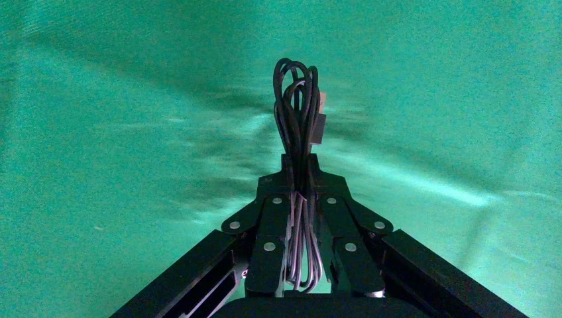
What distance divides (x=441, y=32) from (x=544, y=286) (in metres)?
0.253

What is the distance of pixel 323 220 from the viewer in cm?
10.5

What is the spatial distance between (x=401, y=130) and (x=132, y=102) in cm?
18.1

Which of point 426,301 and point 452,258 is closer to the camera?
point 426,301

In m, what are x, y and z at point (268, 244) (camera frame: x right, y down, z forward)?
(-0.004, 0.026, 0.090)

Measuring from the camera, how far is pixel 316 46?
18.6 cm

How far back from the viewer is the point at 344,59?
191 mm

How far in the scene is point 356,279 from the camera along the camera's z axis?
0.249 feet

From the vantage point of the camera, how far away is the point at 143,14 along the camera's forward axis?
0.554 ft

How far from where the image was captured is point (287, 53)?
7.28 inches

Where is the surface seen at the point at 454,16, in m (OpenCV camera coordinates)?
(0.118, -0.100, 0.197)

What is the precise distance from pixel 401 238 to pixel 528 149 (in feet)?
0.687

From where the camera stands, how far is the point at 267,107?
0.626ft

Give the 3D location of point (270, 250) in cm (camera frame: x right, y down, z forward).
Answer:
(-0.4, 2.7, 8.7)

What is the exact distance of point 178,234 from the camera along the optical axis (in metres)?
0.202

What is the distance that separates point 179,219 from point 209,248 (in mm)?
121

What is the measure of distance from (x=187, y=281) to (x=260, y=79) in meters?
0.139

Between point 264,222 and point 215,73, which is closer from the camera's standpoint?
point 264,222

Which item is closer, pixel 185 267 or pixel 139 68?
pixel 185 267

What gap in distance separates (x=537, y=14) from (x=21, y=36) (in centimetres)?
33.6

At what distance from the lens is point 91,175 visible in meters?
0.184
